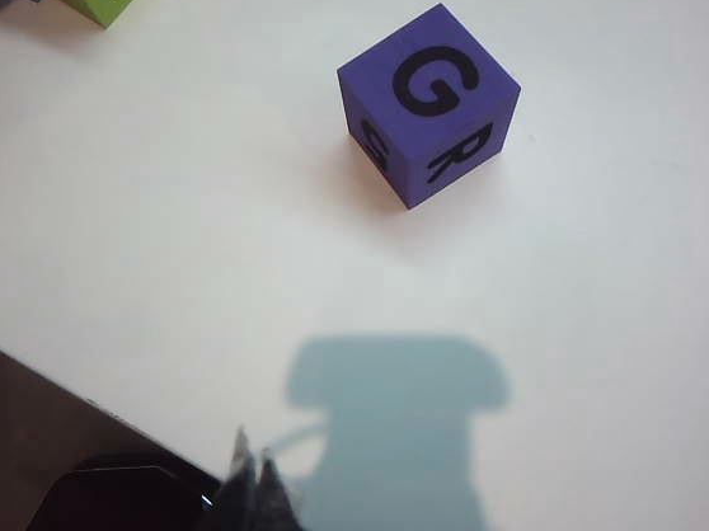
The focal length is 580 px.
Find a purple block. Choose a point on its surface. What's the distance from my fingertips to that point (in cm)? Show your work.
Where the fingertips would meet: pixel (255, 469), depth ≈ 9.6 cm
Purple block: pixel (431, 100), depth ≈ 21.7 cm
Ahead = object depth - fingertip depth = 21.7 - 9.6 = 12.1 cm
Right of the fingertips ≈ 5.5 cm
Down from the fingertips ≈ -9.1 cm
Distance = √(ahead² + right² + down²) = √(12.1² + 5.5² + (-9.1)²) = 16.1 cm
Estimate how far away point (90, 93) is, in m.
0.306
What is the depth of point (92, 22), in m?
0.322
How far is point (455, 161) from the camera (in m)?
0.237
